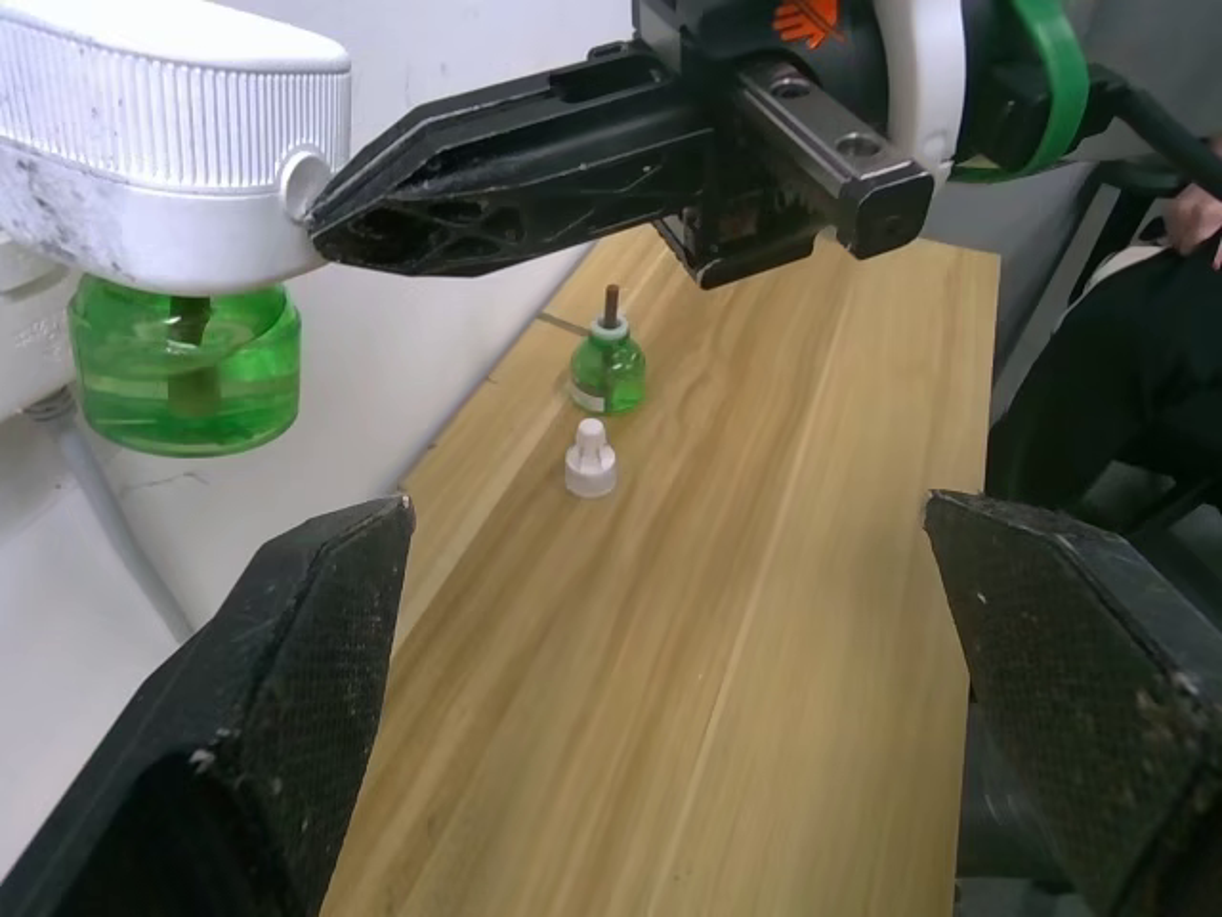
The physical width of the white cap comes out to 2.5 centimeters.
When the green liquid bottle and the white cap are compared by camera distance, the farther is the white cap.
